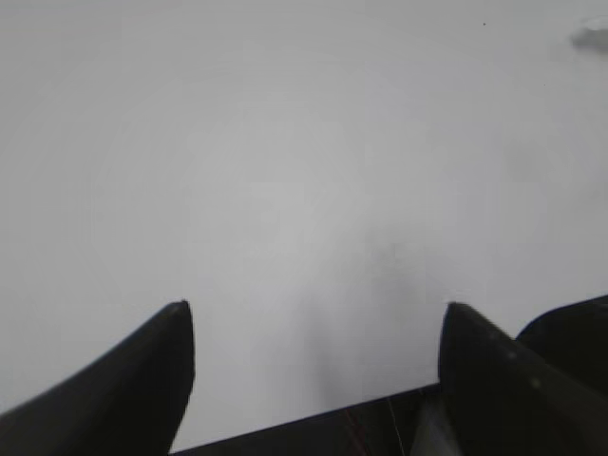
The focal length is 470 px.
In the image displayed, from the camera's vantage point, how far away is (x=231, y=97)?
318mm

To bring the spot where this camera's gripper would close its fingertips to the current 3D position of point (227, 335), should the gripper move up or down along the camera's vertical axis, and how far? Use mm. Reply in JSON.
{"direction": "down", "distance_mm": 45}

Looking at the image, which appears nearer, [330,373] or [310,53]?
[330,373]

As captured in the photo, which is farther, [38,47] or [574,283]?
[38,47]

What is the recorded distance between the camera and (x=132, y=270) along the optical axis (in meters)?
0.303

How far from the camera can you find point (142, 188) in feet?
1.022

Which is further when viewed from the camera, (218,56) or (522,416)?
(218,56)

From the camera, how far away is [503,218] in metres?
0.293

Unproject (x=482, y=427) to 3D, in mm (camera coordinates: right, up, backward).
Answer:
(35, -43, -94)

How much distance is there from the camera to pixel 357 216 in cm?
29.9

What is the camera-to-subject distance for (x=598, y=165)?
29.4cm

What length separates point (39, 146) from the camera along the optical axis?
321mm

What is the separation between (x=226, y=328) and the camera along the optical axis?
29.3 centimetres

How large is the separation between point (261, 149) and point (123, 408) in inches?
9.51

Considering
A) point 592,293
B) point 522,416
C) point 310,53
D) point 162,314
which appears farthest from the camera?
point 310,53

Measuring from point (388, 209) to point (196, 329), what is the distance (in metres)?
0.143

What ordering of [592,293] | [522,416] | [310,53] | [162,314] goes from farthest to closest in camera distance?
[310,53] > [592,293] > [162,314] > [522,416]

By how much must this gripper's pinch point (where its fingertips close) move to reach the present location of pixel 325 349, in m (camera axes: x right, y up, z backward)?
(0.011, -0.052, -0.166)

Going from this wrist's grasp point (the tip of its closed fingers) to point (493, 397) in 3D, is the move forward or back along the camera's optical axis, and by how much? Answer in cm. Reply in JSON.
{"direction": "back", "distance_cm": 3.2}

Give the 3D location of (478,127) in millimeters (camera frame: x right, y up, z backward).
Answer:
(112, 55, -303)

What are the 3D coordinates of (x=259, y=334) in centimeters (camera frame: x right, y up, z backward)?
(-2.8, -7.6, -29.1)

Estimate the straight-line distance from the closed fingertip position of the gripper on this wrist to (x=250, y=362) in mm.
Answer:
182

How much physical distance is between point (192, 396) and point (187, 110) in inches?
7.26

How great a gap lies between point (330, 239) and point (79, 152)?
180 millimetres

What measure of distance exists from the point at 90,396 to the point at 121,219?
249 mm

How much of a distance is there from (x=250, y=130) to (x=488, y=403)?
251mm

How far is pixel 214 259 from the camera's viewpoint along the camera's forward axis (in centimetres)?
30.1
